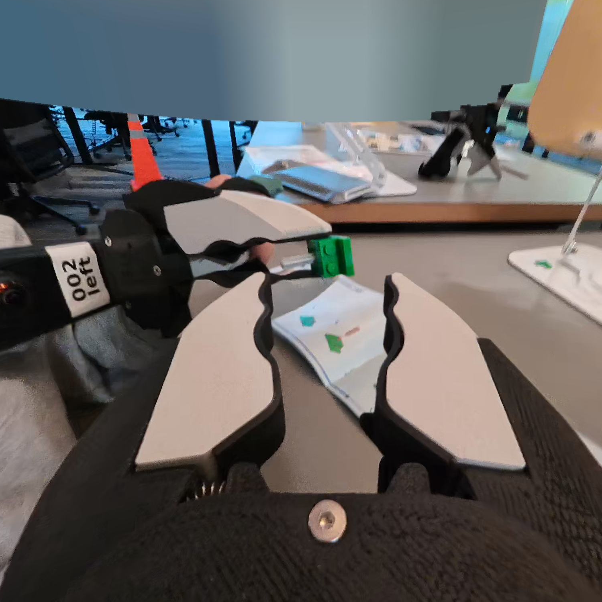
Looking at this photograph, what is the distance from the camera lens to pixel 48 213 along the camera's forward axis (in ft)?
7.562

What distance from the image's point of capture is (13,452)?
16.6 centimetres

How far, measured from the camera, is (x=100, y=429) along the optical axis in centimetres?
7.3

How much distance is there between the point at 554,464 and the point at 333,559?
0.045 m

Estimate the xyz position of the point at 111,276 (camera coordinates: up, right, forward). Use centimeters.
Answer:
(1.6, -11.7, 21.6)

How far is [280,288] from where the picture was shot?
391 mm

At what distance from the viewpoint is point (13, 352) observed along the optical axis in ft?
0.626

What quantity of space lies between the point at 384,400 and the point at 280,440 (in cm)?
2.7

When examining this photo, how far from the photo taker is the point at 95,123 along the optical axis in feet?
14.948

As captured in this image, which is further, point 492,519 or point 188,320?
point 188,320

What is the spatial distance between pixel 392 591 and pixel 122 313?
24.3 centimetres

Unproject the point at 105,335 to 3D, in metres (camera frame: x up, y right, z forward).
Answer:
(-0.024, -0.137, 0.246)

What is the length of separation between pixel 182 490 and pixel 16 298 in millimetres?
155

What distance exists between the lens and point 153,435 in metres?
0.070

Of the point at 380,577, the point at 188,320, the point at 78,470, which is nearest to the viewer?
the point at 380,577

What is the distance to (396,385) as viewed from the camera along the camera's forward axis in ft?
0.249

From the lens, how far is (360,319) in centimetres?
31.9

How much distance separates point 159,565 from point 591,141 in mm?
480

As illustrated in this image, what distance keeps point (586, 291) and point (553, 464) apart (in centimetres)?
43.3

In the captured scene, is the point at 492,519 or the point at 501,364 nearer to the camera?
the point at 492,519

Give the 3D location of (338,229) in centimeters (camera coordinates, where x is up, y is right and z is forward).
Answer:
(11.9, 6.7, 53.5)

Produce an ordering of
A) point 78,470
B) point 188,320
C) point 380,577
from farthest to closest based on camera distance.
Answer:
1. point 188,320
2. point 78,470
3. point 380,577
